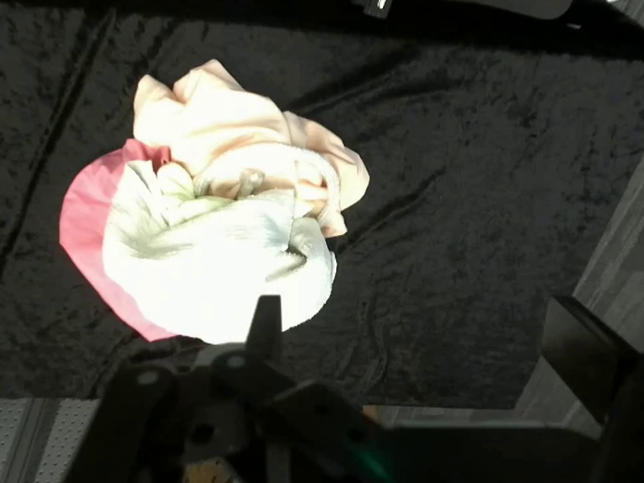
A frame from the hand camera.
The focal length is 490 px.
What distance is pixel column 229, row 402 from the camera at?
108 millimeters
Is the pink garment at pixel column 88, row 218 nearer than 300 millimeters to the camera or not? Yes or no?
no
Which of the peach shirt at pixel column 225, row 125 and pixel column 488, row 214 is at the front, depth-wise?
the peach shirt at pixel column 225, row 125
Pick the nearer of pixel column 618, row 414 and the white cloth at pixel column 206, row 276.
pixel column 618, row 414
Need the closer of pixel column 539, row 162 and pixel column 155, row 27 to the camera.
pixel column 155, row 27
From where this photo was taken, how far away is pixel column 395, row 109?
544 millimeters
